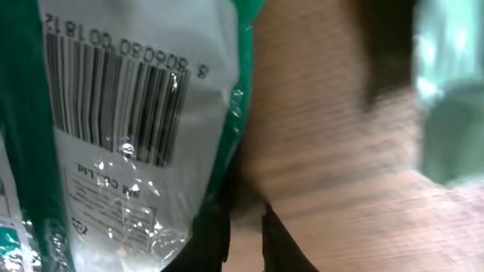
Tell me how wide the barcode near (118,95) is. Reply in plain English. It measures about 0.039 m.
